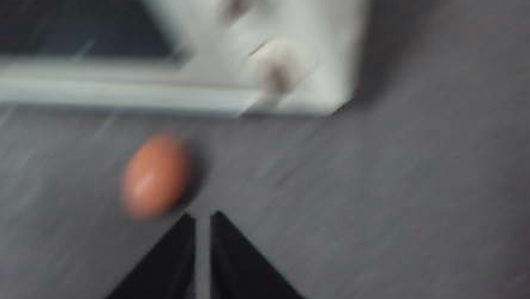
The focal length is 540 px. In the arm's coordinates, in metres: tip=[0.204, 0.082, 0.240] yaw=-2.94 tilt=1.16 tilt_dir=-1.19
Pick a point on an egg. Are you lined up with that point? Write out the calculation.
Egg: pixel (157, 173)
Spot straight below the gripper: below the image
Offset right in the image ~ -0.103 m
Offset up in the image ~ 0.157 m
Image right, in the arm's axes = (cos(yaw), sin(yaw)) = (cos(-2.94), sin(-2.94)) = (-0.980, -0.200)
Image up, in the arm's axes = (-sin(yaw), cos(yaw)) = (0.200, -0.980)
Move = offset right * image right + offset up * image up = -0.103 * (-0.980, -0.200) + 0.157 * (0.200, -0.980) = (0.132, -0.133) m
Goal = tip + move = (0.204, 0.082) + (0.132, -0.133) = (0.336, -0.051) m
Distance to move = sqrt(0.132**2 + (-0.133)**2) = 0.187 m
Lined up (within 0.02 m)? 0.187 >= 0.02, so no
